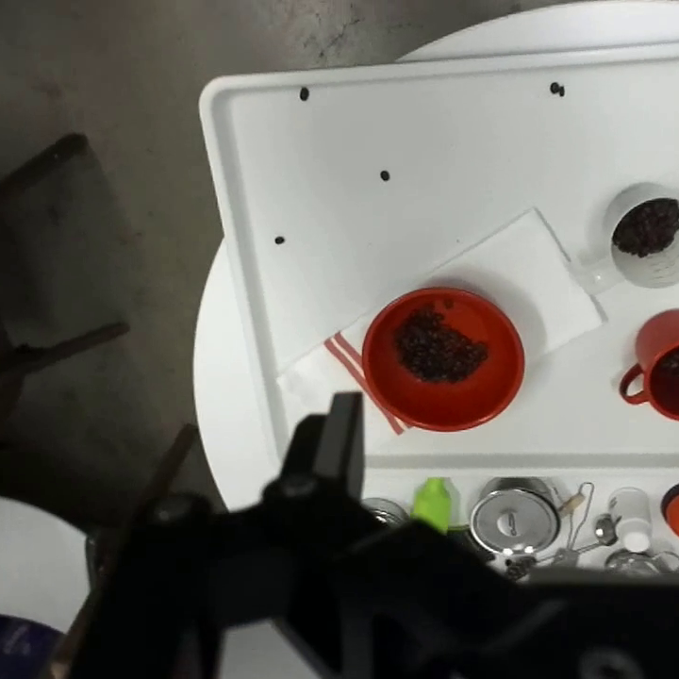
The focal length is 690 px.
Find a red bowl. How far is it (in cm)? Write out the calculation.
Pixel: (460, 401)
Endpoints: (360, 360), (524, 360)
Size in the image = 524 − 360 = 164 px
True size ≈ 16.8 cm
Distance = focal length × true size / size in the image = 690 × 16.8 / 164 = 70.7 cm
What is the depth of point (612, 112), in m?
0.635
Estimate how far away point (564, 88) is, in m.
0.630
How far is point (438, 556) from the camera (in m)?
0.092
